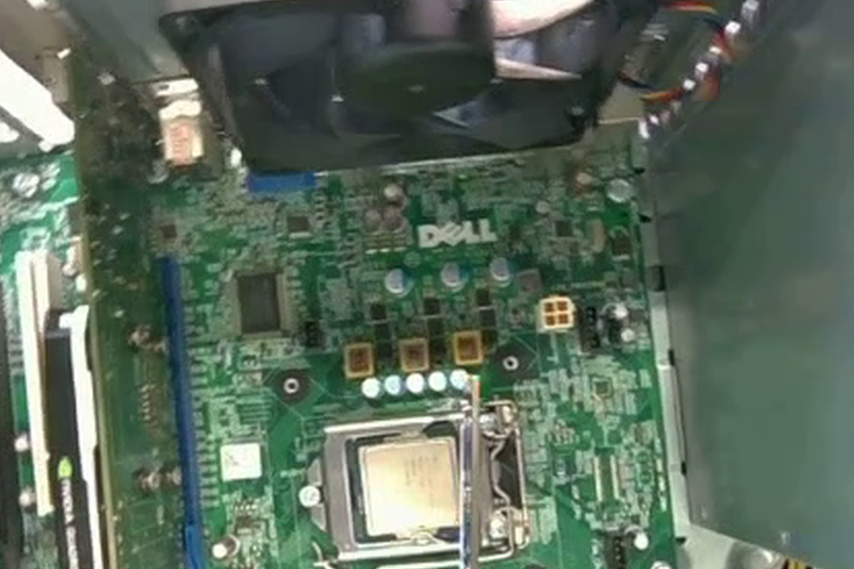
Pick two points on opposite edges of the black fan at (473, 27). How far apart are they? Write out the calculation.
Real span ~ 9.1 cm
Opposite edges: (183, 57), (655, 9)
Span in the image = sqrt((655 - 183)**2 + (57 - 9)**2) = 474 px
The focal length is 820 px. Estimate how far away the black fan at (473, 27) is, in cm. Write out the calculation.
Depth = focal length * real span / span in the image = 820 * 9.1 / 474 = 15.7 cm
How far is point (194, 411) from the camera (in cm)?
28.0
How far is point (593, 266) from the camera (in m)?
0.283
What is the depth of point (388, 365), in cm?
28.0
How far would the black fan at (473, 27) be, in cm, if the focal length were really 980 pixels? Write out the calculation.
Depth = focal length * real span / span in the image = 980 * 9.1 / 474 = 18.8 cm
